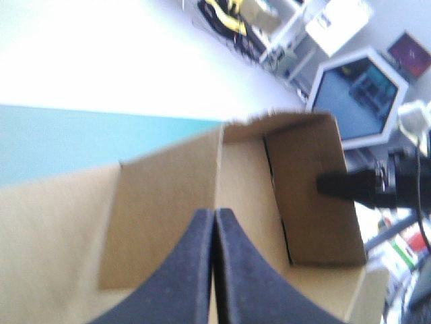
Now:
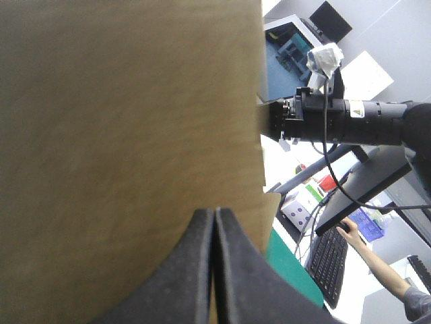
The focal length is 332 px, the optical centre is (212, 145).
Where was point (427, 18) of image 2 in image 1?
out of view
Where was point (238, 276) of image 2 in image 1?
on the gripper
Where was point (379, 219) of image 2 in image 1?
out of view
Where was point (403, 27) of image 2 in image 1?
out of view
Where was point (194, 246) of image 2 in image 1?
on the gripper
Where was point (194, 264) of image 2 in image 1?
on the gripper
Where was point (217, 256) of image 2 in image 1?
on the gripper
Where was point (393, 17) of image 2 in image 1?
out of view
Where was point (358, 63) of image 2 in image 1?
out of view
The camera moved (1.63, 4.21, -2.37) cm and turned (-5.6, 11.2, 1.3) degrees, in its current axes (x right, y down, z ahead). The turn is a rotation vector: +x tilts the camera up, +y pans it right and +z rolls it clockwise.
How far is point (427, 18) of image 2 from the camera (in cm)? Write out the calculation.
In image 1: out of view, so can't triangulate
Depth by eye ~ 259.4 cm
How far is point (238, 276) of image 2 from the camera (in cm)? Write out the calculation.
In image 1: it moves with the camera, so can't triangulate
Depth by eye ~ 7.5 cm
